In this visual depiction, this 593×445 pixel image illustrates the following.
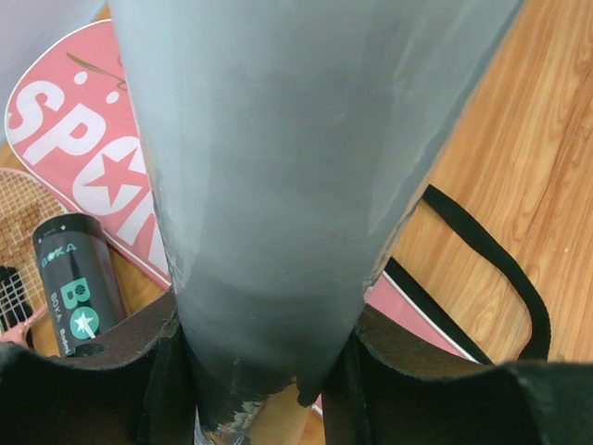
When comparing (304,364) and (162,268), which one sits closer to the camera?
(304,364)

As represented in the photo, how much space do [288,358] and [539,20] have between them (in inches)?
18.48

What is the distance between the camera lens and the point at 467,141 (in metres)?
0.384

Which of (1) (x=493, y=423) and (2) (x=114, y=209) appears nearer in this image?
(1) (x=493, y=423)

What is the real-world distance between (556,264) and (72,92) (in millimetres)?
574

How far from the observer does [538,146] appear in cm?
36.8

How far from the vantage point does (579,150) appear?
359 millimetres

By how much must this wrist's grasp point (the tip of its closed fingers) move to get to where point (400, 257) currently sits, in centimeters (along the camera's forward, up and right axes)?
(20.7, -1.1, 10.2)

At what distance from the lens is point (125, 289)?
39.9 cm

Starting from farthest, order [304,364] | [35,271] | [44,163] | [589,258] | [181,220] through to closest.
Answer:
[44,163], [35,271], [589,258], [304,364], [181,220]

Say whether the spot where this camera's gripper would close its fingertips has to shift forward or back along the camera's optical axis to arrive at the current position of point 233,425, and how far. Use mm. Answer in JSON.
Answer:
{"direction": "back", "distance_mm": 36}

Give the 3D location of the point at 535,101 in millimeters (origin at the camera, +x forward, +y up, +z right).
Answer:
(385, 112, 219)

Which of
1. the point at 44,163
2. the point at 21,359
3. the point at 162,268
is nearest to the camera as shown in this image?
the point at 21,359

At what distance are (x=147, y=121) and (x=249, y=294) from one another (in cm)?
3.5

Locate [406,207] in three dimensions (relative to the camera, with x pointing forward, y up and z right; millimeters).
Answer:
(68, 3, 18)

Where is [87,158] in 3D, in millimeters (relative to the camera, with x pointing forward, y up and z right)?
(467, 78, -254)

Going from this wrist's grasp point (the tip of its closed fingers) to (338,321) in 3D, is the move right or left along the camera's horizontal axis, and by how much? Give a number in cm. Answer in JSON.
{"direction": "right", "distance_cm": 2.1}

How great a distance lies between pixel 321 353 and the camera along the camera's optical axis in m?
0.092

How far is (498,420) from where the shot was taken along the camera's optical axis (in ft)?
0.127

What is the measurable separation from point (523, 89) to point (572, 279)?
18.3 centimetres

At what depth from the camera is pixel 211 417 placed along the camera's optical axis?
114mm

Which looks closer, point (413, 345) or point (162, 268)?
point (413, 345)

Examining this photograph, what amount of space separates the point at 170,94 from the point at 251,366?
0.063 m

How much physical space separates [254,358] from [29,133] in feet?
1.783

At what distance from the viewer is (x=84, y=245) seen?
36.3cm

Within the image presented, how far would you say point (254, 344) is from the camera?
8.5 centimetres

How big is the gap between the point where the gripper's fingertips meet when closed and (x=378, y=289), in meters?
0.207
